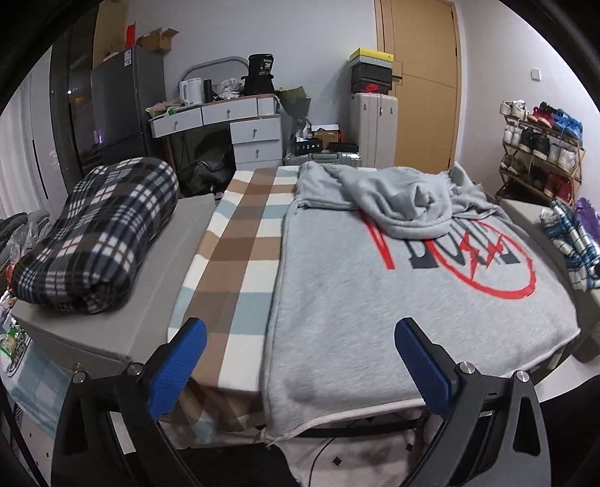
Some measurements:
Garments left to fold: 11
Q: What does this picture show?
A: A wide-angle view of a room with a grey hooded garment spread out in front of two gripper fingers, with a desk, a door and a shoe rack in the background.
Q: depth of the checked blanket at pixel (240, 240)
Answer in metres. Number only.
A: 0.40
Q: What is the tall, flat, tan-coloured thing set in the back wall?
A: A door
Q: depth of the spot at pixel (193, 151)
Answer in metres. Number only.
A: 1.77
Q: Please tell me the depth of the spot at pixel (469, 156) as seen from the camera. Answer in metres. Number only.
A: 1.63
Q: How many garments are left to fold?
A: 11 garments
